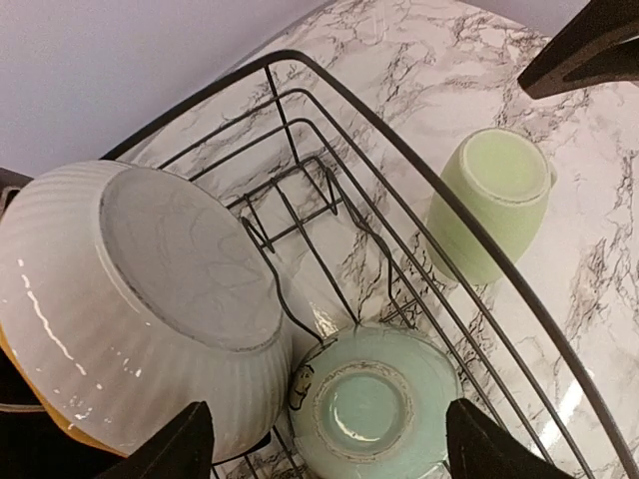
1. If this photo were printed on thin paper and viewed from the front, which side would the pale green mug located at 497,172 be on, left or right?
right
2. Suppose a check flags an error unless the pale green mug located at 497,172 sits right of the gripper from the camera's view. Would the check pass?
yes
